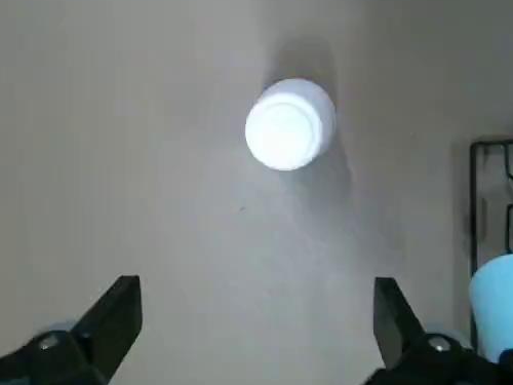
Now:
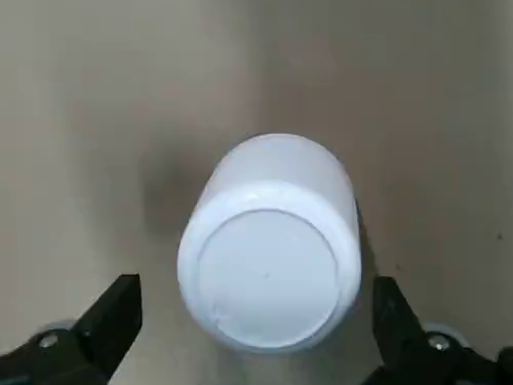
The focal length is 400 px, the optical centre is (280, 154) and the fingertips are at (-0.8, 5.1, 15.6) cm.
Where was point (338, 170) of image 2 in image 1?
[322, 91]
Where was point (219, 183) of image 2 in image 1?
[266, 93]
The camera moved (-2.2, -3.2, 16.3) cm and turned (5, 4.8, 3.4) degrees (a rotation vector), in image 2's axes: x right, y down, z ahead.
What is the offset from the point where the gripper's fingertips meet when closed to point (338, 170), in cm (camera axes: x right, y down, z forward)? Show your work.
In image 1: (322, 91)
Lens distortion: small
Corrected for the turn = (322, 91) rotated by (-5, -4.8, -3.4) degrees = (285, 125)
Disparity in x = 285 - 338 = -53 px
Pixels from centre = 285 - 280 = 5 px
Depth = (focal length * move right - pixels from centre * move ahead) / disparity = (400 * (-2.2) - 5 * 16.3) / (-53) = (-880 - 81.5) / (-53) = -961.5 / (-53) = 18.1 cm
Right of the camera = (x - centre x) * depth / focal length = (338 - 280) * 18.1 / 400 = 2.6 cm
Down from the camera = (y - centre y) * depth / focal length = (170 - 154) * 18.1 / 400 = 0.7 cm
From the fingertips = (right, down, depth) - fingertips = (2.6, 0.7, 18.1) - (-0.8, 5.1, 15.6) = (3.4, -4.4, 2.5) cm
Between the fingers? no
